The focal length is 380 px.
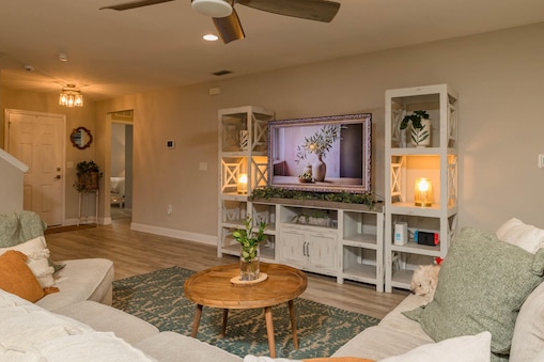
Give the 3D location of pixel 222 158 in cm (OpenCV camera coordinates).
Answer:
(-64, -30, 495)

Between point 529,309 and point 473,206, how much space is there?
2.69 m

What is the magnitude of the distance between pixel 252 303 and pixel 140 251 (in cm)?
359

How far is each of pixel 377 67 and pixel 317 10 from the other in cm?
218

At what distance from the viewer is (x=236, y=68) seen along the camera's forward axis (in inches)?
190

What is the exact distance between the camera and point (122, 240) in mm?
5916

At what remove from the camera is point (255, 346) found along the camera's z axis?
8.16 feet

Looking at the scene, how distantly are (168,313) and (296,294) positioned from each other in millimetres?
1355

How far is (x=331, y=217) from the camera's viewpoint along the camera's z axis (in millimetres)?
4373

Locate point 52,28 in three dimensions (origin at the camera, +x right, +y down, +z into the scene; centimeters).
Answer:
(-200, -140, 345)

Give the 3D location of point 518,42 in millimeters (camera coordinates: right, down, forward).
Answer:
(2203, -1239, 3233)

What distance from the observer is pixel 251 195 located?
14.8 ft

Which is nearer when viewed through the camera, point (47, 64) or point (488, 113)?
point (488, 113)

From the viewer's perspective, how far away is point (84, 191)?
7.40 meters

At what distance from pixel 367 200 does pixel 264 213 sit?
1.59 meters

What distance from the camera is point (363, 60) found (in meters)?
4.11

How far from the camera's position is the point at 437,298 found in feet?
5.66

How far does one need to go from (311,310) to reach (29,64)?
452cm

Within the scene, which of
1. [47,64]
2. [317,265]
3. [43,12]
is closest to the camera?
[43,12]

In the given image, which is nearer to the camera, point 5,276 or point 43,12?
point 5,276

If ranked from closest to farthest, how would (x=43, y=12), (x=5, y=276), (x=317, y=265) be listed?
(x=5, y=276), (x=43, y=12), (x=317, y=265)

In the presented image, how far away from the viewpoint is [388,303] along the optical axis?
10.7 ft

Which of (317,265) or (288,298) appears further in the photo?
(317,265)
